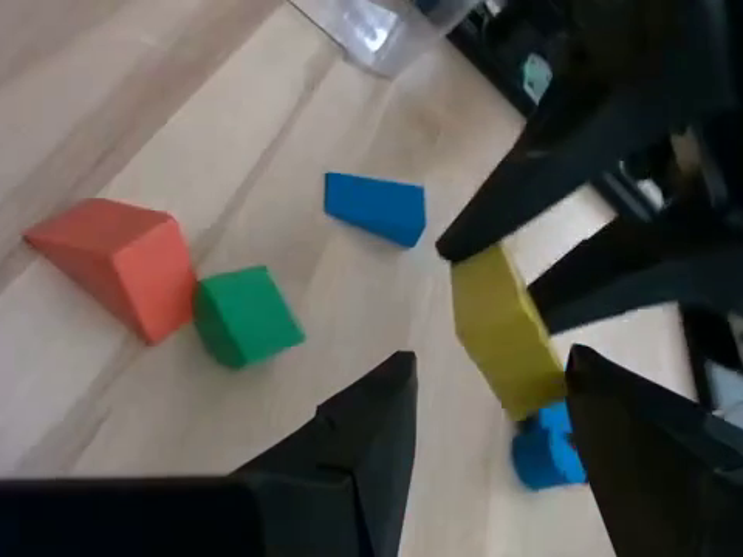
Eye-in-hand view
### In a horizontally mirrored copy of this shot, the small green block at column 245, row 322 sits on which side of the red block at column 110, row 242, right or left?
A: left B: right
A: left

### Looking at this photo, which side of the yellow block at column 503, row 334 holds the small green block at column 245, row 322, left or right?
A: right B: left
B: left

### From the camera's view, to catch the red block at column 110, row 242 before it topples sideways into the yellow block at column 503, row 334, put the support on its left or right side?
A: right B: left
A: right

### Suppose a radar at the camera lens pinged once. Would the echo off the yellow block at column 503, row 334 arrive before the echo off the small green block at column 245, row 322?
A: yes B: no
A: yes

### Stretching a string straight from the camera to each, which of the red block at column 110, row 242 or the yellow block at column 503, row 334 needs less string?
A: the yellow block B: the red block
A: the yellow block

